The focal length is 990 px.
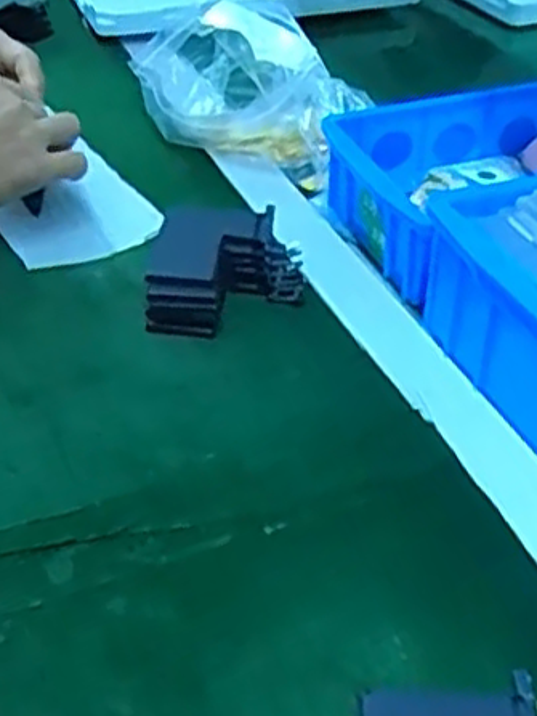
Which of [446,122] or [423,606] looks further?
[446,122]

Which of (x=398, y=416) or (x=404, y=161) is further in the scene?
(x=404, y=161)

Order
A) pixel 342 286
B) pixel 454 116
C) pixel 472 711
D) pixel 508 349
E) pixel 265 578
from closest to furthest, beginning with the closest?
pixel 472 711 < pixel 265 578 < pixel 508 349 < pixel 342 286 < pixel 454 116

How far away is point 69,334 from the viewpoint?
0.533 meters

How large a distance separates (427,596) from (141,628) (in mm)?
114

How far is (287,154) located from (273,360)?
0.744ft

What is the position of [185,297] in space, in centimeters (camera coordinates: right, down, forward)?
(-4.4, -3.2, 52.7)

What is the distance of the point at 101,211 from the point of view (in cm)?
62.9

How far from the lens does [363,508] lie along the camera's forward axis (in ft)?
1.469

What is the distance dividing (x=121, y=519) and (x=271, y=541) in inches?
2.58

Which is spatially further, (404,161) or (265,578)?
(404,161)

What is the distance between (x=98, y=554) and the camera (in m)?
0.419

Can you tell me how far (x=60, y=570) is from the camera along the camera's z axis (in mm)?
411

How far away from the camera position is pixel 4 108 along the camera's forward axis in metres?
0.564

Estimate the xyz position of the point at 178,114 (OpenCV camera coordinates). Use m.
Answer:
(-0.064, -0.173, 0.694)

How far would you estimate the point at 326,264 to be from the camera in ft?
1.936

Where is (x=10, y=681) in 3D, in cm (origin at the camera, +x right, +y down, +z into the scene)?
(-9.5, 11.8, 37.3)

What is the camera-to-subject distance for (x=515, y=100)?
0.669 meters

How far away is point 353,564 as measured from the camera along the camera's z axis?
423 mm

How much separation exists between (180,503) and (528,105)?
0.392 m

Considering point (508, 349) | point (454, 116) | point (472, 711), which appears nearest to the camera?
point (472, 711)

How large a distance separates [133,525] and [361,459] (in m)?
0.110

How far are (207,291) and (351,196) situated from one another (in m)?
0.148
